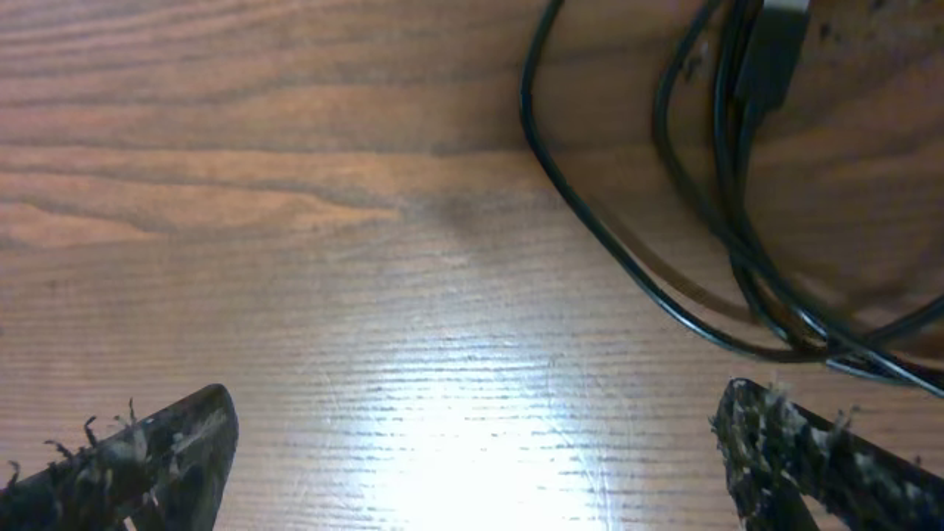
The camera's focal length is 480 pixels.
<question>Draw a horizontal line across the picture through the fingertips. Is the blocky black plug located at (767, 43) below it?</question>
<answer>no</answer>
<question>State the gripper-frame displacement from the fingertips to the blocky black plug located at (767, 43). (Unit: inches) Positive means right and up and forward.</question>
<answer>[3.5, 2.8, 3.3]</answer>
